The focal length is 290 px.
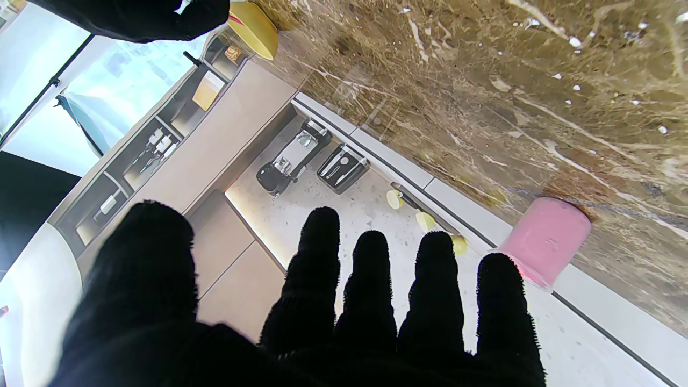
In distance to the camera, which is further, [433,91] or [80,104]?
[80,104]

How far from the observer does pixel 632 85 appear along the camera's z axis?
14.5cm

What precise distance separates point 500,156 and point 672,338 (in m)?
0.493

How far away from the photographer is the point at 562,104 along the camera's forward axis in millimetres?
188

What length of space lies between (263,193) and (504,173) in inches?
23.07

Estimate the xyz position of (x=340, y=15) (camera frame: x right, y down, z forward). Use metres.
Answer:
(-0.007, -0.174, 0.278)

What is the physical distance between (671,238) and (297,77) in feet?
1.932

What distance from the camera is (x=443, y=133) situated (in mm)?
344

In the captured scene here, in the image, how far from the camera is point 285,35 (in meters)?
0.431

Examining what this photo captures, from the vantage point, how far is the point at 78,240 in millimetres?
877

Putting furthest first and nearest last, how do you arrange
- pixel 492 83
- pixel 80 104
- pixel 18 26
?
1. pixel 80 104
2. pixel 18 26
3. pixel 492 83

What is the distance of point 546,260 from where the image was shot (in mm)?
270

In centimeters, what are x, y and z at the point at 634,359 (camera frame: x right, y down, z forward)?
(47.5, 26.8, 47.6)

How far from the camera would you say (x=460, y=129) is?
310mm

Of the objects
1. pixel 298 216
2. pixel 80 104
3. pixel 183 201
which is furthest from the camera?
pixel 80 104

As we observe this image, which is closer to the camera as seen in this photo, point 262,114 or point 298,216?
point 298,216

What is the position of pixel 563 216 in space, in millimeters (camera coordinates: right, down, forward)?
(207, 18, 280)

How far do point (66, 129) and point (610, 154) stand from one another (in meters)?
3.466

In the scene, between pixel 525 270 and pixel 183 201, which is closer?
pixel 525 270

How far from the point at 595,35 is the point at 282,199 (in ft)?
2.182

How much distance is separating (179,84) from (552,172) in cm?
108.7

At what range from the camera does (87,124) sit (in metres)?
2.279

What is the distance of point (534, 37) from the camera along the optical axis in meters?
0.162
